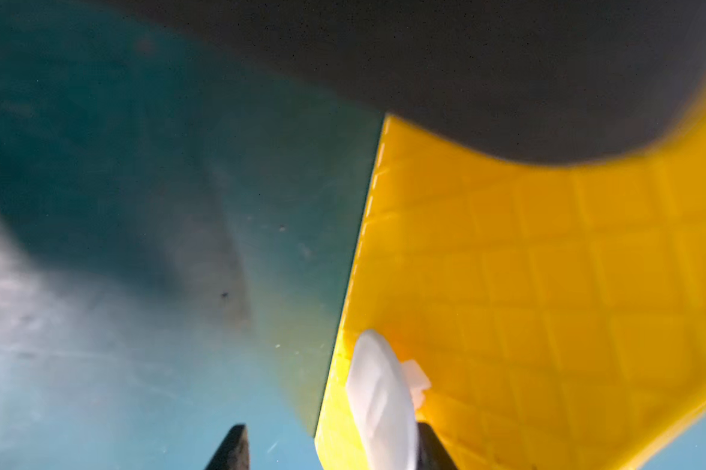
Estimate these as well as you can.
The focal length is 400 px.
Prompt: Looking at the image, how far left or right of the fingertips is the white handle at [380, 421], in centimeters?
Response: right: 1.2

